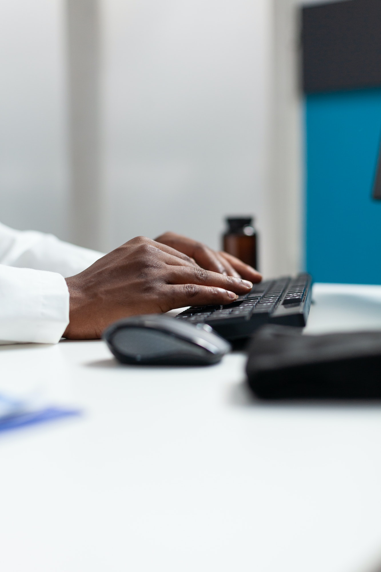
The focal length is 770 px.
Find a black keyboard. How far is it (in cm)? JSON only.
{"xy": [257, 308], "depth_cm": 69.3}
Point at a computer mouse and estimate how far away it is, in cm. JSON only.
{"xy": [164, 341], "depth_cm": 60.4}
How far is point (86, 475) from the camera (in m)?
0.457
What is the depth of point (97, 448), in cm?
48.3
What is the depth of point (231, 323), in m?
0.664
